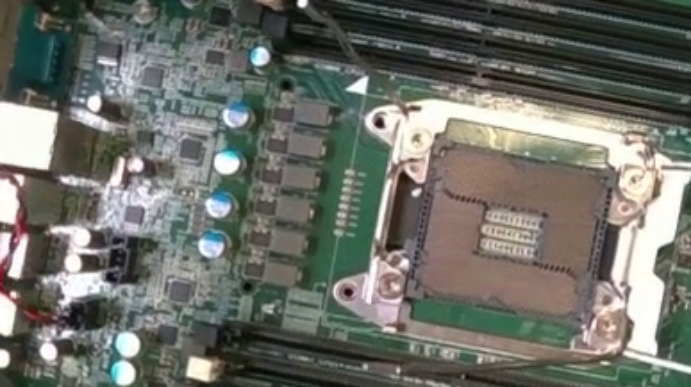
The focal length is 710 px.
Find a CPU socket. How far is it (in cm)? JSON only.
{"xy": [518, 216], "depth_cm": 22.7}
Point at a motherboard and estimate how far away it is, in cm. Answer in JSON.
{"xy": [550, 239], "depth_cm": 22.6}
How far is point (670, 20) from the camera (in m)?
0.221
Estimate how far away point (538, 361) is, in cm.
22.6
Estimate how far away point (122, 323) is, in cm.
23.0
